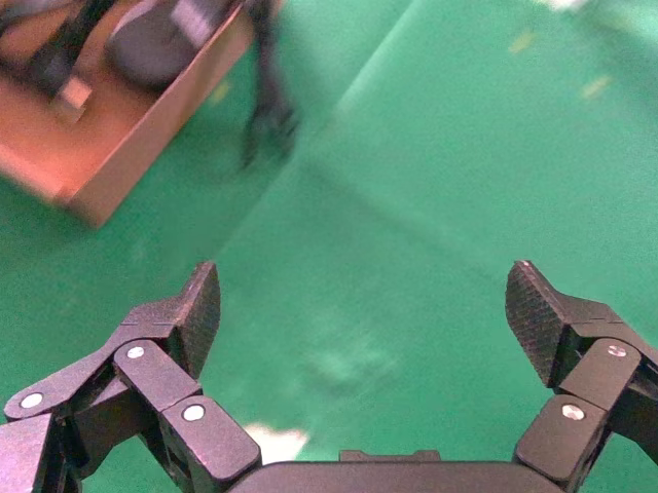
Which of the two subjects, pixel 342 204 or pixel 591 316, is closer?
pixel 591 316

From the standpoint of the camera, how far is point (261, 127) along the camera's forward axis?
1.126 ft

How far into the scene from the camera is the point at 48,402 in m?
0.09

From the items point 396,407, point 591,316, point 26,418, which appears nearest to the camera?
point 26,418

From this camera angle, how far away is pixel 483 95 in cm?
35.5

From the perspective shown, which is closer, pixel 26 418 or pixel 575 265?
pixel 26 418

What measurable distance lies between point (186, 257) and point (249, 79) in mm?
152

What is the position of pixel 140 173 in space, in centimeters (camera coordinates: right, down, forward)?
(-14.1, -5.5, 33.1)

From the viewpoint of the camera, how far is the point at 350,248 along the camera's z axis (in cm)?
32.6

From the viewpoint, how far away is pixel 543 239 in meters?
0.33

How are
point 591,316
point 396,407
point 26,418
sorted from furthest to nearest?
1. point 396,407
2. point 591,316
3. point 26,418

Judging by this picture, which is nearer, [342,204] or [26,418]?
[26,418]

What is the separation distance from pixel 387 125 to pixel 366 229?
0.09 metres

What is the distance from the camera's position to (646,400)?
9.8cm

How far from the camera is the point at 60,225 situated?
0.33 meters

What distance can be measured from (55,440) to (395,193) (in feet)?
0.93

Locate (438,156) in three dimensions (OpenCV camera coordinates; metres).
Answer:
(0.086, -0.070, 0.344)

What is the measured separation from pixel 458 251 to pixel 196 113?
22.9 cm

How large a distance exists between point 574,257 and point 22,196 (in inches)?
16.20

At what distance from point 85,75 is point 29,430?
339 millimetres

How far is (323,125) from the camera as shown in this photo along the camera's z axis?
0.35 metres

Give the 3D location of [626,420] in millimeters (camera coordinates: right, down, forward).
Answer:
(69, 40, 104)

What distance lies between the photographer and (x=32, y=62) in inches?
13.50
